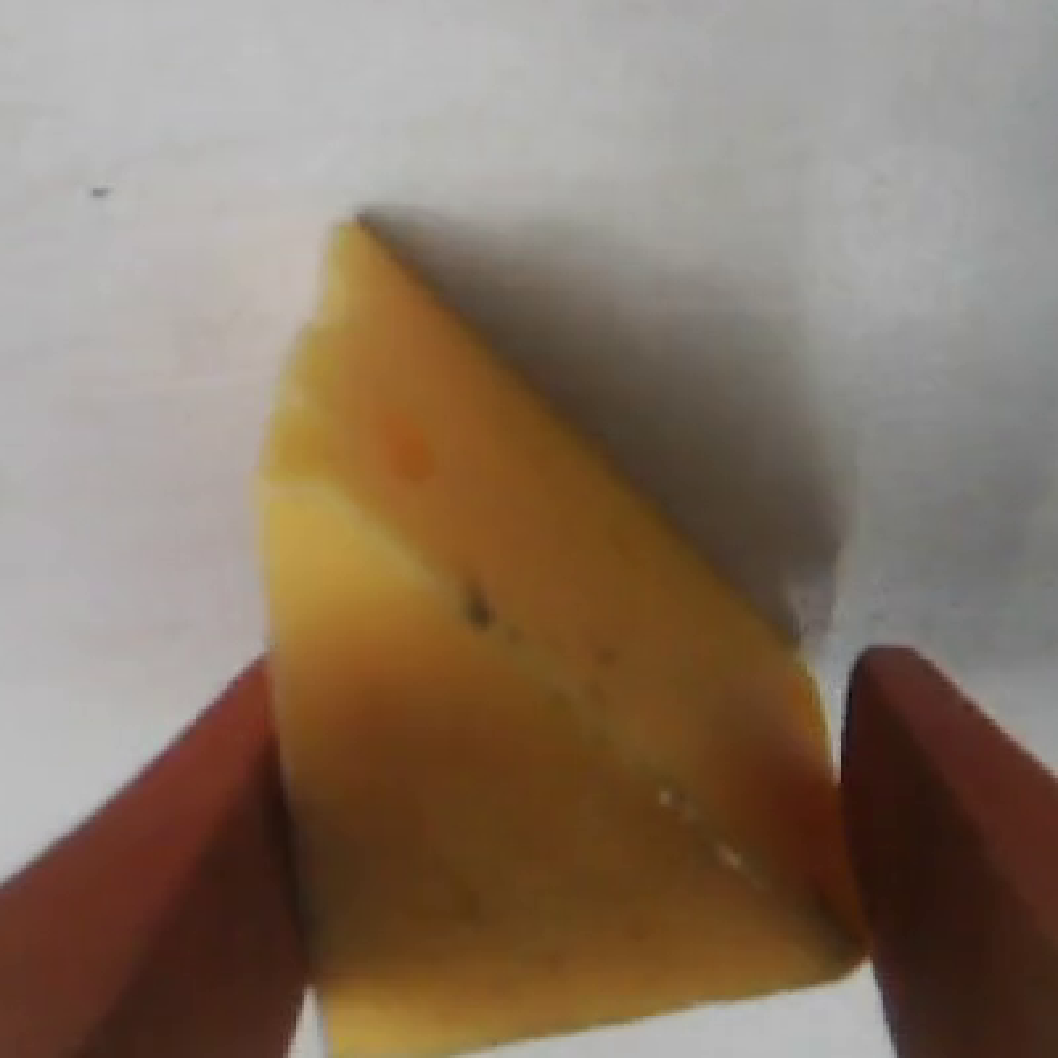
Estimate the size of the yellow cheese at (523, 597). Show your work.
True size ≈ 5.8 cm
Edge pixels: (479, 341), (597, 1021)
Size in the image = √((597 − 479)² + (1021 − 341)²) = 690 px
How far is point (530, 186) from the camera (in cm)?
10.4
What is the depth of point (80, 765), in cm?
13.8
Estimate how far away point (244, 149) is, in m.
0.102
